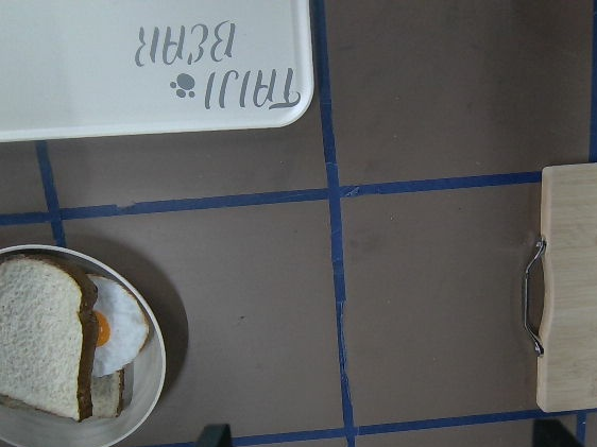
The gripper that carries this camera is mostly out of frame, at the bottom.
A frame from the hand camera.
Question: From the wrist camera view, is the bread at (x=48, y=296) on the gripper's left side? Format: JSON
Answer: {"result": true}

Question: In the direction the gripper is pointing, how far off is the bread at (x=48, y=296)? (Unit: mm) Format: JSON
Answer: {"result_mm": 247}

